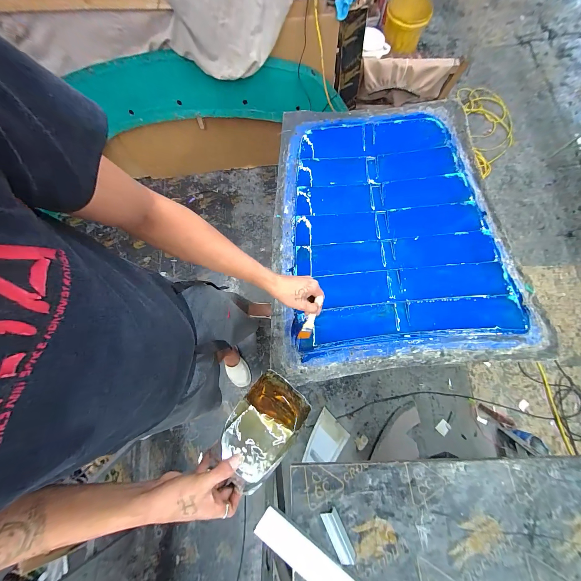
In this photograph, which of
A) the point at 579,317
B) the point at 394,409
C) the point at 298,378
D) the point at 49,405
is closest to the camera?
the point at 49,405

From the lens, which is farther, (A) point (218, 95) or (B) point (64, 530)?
(A) point (218, 95)

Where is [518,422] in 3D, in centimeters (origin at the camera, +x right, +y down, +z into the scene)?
(119.9, 69.5, 129.2)

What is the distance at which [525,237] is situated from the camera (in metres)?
1.520

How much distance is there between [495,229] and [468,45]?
84.33 inches

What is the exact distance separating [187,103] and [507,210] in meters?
1.973

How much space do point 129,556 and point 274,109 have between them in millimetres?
2232

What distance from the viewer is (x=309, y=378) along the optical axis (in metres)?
0.580

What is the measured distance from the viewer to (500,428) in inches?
50.11

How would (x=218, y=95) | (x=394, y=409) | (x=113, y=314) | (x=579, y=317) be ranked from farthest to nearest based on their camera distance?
(x=579, y=317)
(x=394, y=409)
(x=218, y=95)
(x=113, y=314)

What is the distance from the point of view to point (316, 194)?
2.364 ft

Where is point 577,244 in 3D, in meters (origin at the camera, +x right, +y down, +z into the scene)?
(1.741, -0.277, 1.492)

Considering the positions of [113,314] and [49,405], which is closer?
[49,405]

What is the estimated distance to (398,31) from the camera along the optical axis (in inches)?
60.48

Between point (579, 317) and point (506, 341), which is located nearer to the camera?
point (506, 341)

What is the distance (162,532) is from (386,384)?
1.322m

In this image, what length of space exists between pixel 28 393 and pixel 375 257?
68.9cm

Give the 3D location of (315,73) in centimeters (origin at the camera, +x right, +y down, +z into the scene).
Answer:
(11.0, -96.1, 108.7)

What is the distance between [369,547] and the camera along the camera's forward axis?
457mm

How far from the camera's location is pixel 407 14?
1.525m

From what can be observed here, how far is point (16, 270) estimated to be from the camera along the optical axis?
16.3 centimetres

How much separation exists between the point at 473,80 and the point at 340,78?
1.343 m

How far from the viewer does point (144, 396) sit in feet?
0.989
